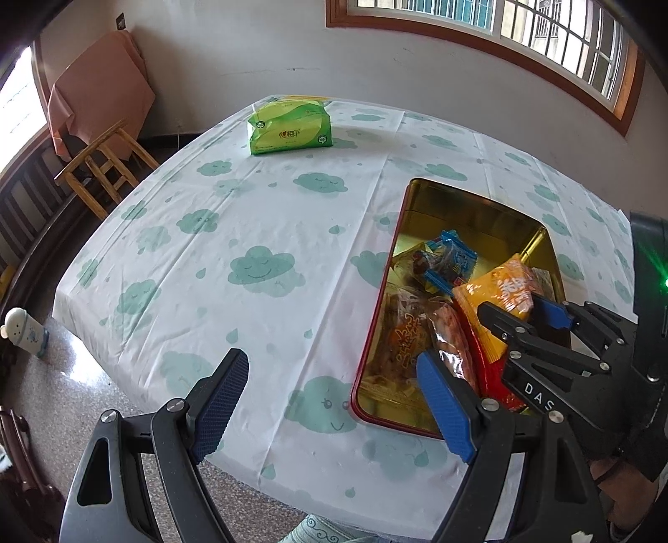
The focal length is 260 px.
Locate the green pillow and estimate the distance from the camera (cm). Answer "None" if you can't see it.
None
